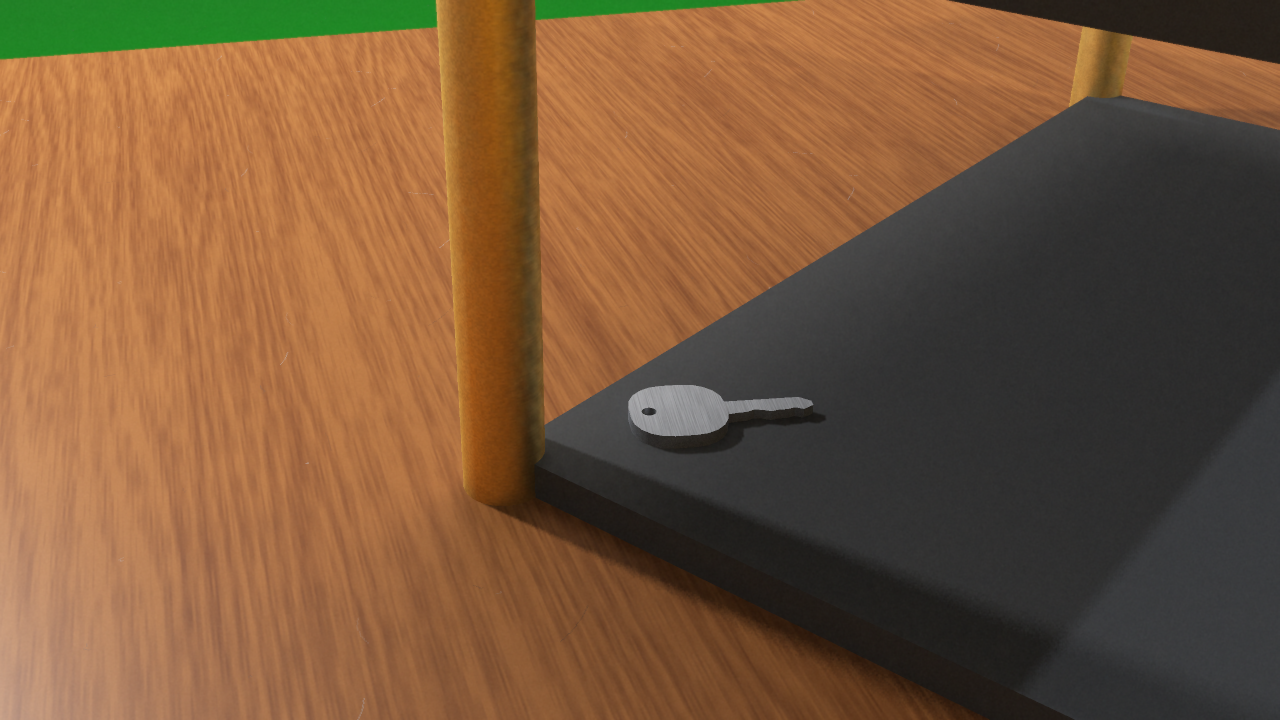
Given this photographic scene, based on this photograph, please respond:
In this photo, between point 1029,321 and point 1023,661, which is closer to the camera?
point 1023,661

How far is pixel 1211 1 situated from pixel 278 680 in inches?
8.84

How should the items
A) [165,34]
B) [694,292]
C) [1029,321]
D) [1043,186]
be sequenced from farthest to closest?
1. [165,34]
2. [1043,186]
3. [694,292]
4. [1029,321]

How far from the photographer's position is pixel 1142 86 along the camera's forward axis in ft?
2.207

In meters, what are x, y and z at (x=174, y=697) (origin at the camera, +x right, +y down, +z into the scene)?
(-0.099, 0.072, 0.298)

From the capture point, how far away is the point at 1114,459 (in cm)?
36.5

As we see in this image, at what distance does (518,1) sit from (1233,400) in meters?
0.230

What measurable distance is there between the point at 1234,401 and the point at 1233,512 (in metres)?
0.058

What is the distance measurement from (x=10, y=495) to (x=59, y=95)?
33.4cm

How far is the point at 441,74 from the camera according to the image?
31.3 cm

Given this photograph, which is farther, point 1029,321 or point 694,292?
point 694,292

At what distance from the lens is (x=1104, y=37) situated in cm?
61.2

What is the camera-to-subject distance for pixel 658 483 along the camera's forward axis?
0.353m

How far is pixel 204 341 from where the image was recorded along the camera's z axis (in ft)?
1.430

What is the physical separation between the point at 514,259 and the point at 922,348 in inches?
5.71

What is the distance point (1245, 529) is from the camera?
33.9cm

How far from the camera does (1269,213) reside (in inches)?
20.12

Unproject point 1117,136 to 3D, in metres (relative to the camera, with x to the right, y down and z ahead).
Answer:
(0.198, -0.093, 0.581)

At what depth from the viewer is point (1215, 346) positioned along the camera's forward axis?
421 mm

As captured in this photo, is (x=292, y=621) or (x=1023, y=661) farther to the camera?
(x=292, y=621)

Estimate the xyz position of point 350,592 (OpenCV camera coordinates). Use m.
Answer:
(-0.068, 0.055, 0.329)

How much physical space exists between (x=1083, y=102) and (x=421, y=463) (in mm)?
378

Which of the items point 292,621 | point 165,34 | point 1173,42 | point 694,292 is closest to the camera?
point 1173,42
